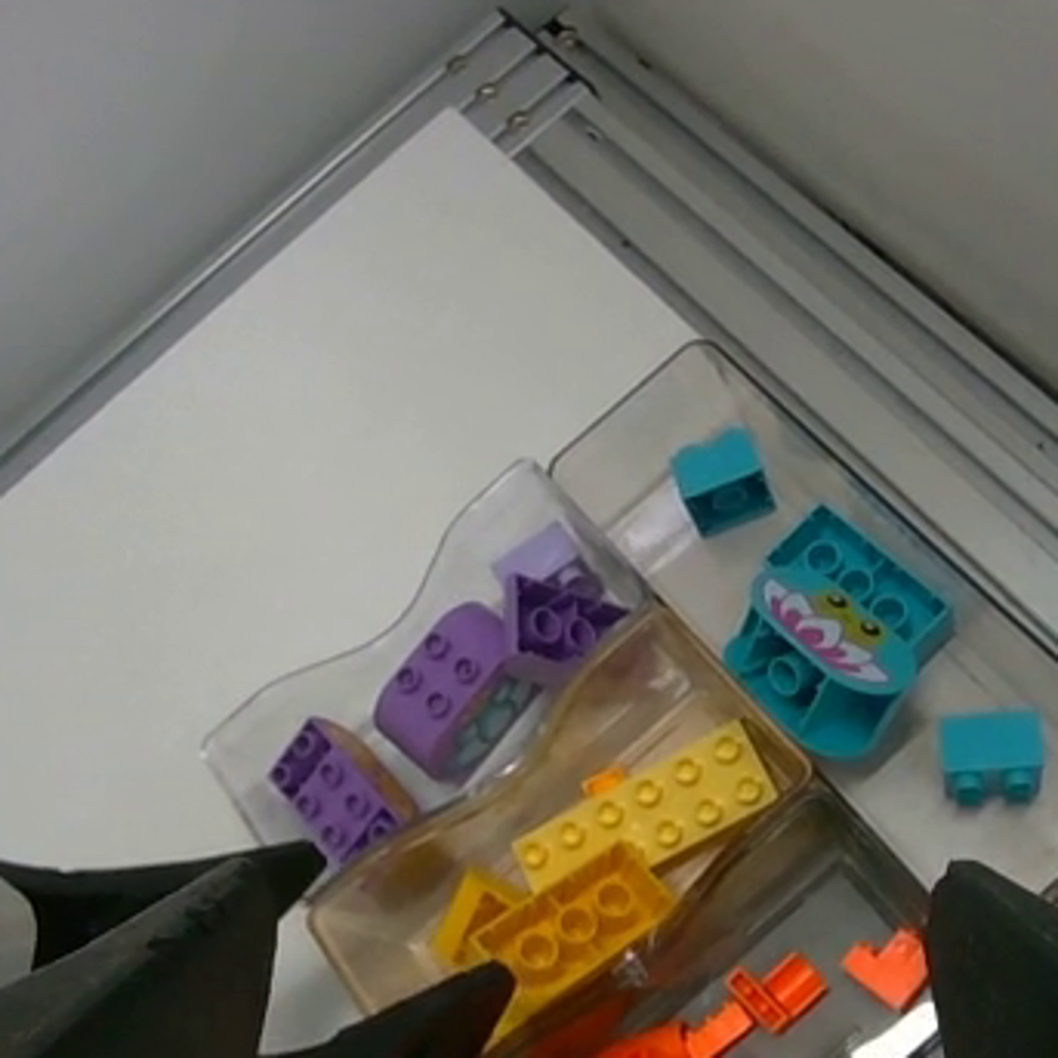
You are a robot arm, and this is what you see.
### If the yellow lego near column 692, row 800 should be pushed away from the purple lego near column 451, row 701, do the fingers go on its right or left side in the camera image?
left

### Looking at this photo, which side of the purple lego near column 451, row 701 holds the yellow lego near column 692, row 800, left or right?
right

